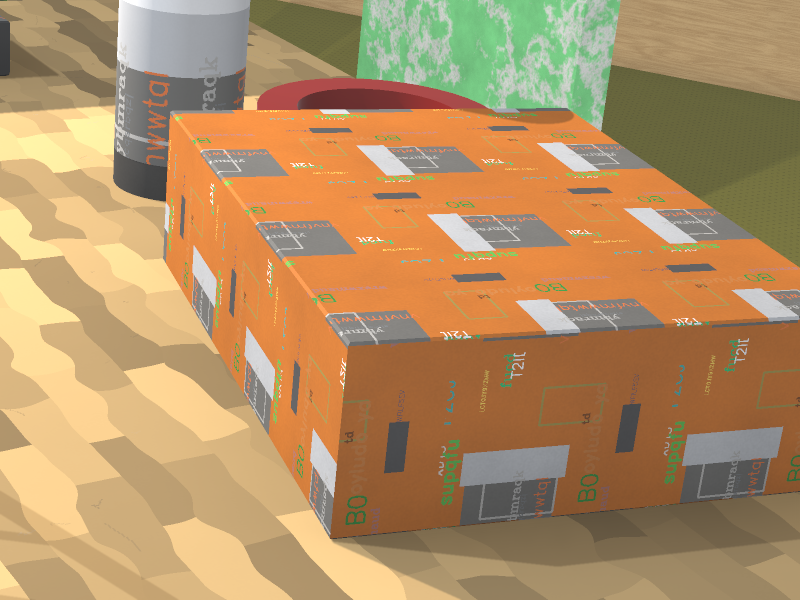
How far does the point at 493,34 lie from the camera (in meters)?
2.60

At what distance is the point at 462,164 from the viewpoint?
585 mm

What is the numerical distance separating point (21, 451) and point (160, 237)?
184mm

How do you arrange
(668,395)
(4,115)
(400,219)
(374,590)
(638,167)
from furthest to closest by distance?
1. (4,115)
2. (638,167)
3. (400,219)
4. (668,395)
5. (374,590)

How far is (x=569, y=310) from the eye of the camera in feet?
1.54

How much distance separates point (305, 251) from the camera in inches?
19.40

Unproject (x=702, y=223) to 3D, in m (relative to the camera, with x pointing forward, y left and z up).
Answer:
(0.552, -0.100, 0.025)

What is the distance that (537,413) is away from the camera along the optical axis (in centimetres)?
46.4

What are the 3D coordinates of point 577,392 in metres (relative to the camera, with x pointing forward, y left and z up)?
(0.466, -0.049, -0.026)

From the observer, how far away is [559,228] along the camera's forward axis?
533 millimetres

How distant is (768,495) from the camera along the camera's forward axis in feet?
1.66

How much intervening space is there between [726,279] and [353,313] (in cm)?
12.3

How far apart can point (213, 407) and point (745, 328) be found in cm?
16.6

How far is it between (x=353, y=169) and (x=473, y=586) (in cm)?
17.7

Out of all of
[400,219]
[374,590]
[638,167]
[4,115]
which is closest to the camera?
[374,590]

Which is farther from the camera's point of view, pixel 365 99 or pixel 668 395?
pixel 365 99

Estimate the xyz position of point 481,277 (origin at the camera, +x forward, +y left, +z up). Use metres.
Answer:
(0.487, -0.024, 0.007)

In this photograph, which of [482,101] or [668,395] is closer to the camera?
[668,395]

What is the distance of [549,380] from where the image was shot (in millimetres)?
461

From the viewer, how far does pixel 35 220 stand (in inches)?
25.99

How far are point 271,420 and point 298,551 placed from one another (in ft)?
0.21

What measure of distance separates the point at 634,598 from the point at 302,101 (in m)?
0.38

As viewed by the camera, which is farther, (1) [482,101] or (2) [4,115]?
(1) [482,101]
